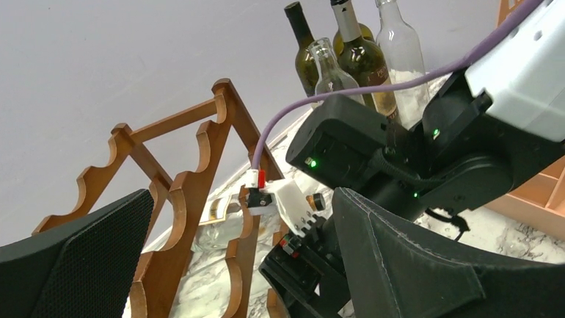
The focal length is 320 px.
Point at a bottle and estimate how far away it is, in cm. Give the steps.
Location: (360, 59)
Opposite edges: (344, 70), (380, 50)
Span in the image = √((380 - 344)² + (70 - 50)²) = 41 px
True span ≈ 6.1 cm
Depth = focal length · true span / span in the image = 320 · 6.1 / 41 = 47.6 cm
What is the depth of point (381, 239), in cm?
9.6
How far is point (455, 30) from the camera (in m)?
0.667
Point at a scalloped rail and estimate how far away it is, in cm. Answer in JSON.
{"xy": [163, 264], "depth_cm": 24.3}
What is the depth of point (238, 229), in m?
0.546
